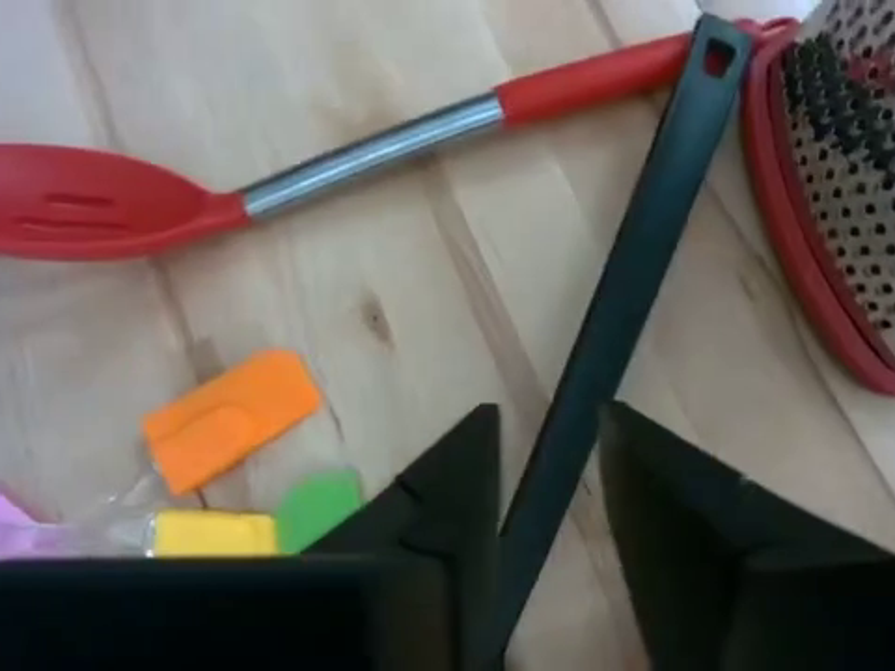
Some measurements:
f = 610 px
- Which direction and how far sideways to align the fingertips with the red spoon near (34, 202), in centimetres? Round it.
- 18 centimetres left or so.
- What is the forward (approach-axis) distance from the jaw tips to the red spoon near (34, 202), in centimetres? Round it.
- Looks like 12 centimetres.
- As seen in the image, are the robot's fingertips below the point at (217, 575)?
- No.
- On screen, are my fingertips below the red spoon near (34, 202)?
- Yes.
